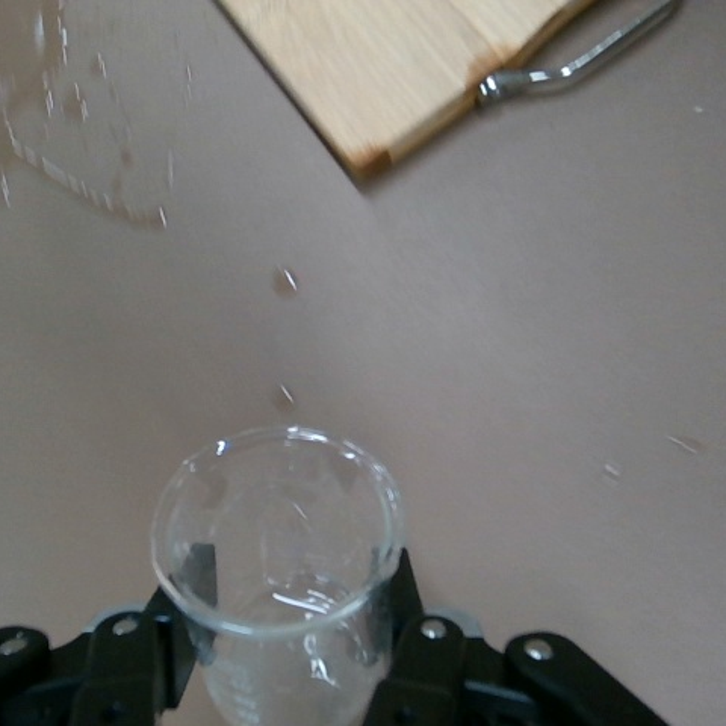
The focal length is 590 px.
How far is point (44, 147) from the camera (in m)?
0.302
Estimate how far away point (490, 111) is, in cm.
25.2
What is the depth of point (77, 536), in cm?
26.5
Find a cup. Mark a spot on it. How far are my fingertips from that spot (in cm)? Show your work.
Where the fingertips would meet: at (298, 578), depth ≈ 16.4 cm
Cup: at (277, 533), depth ≈ 18.4 cm
Ahead = object depth - fingertip depth = 18.4 - 16.4 = 2.0 cm
Right of the fingertips ≈ -0.8 cm
Down from the fingertips ≈ -0.7 cm
Straight-line distance = sqrt(ahead^2 + right^2 + down^2) = sqrt(2.0^2 + (-0.8)^2 + (-0.7)^2) = 2.3 cm
